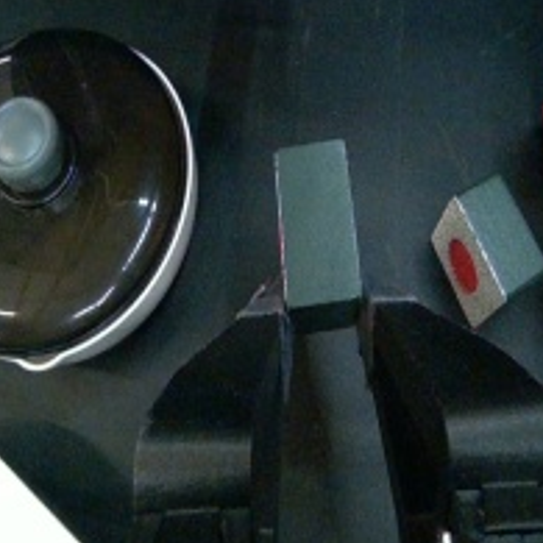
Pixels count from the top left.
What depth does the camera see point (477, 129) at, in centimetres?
21.2 cm.
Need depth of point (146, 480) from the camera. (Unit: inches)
2.9 in.
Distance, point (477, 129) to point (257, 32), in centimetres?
12.4 cm.
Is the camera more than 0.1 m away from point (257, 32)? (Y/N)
Y.
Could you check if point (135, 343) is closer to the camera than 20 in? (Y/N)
Y.
